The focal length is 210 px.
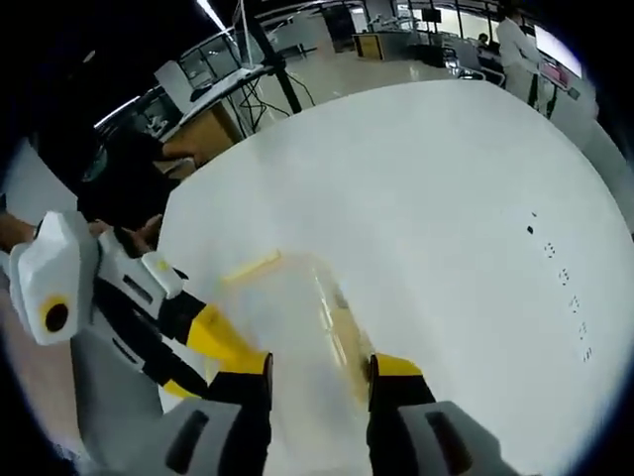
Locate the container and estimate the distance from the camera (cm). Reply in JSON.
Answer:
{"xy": [293, 326], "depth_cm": 20.2}

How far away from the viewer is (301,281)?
22.3 centimetres

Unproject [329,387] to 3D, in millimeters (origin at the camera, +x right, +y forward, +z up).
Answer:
(10, 166, -124)

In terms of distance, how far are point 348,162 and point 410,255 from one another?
6.86 inches

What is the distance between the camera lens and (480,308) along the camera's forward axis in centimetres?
15.5

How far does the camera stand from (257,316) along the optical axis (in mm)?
218

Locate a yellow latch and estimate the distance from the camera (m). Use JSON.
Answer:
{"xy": [342, 326], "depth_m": 0.190}

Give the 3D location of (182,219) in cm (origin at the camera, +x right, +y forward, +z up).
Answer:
(-27.6, 35.5, 7.1)

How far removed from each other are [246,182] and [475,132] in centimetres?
45.1

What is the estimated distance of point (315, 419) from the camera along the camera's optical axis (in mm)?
153

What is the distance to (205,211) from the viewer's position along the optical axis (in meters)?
0.34

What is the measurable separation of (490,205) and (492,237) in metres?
0.05

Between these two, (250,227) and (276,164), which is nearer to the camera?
(250,227)

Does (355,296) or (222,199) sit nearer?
(355,296)

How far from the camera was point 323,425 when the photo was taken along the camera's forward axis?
0.486 feet

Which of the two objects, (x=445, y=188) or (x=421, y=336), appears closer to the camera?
(x=421, y=336)

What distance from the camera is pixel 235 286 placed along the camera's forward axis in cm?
24.4

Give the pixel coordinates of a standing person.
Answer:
(519, 45)

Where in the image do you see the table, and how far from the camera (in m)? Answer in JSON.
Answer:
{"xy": [446, 199], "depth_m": 0.218}

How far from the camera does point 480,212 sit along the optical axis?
196 millimetres

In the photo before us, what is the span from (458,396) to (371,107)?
1.689 ft
